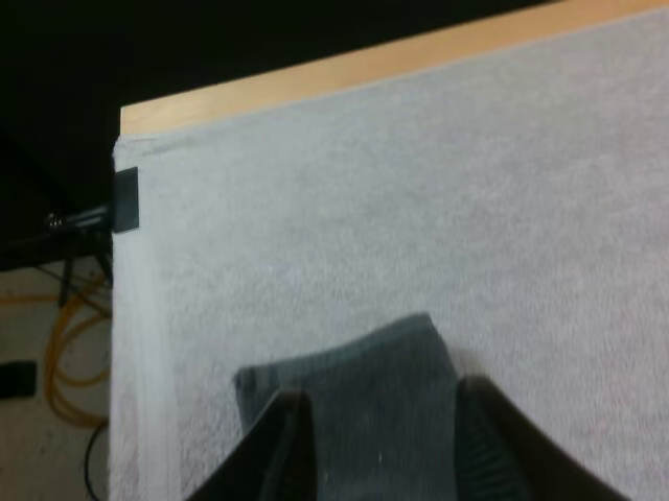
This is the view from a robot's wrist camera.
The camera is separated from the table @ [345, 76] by 60.3 centimeters.
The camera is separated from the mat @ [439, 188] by 53.0 centimeters.
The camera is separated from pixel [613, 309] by 45.8 centimeters.
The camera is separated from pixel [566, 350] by 45.1 centimeters.
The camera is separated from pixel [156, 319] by 51.9 centimeters.
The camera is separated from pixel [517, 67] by 57.0 centimeters.
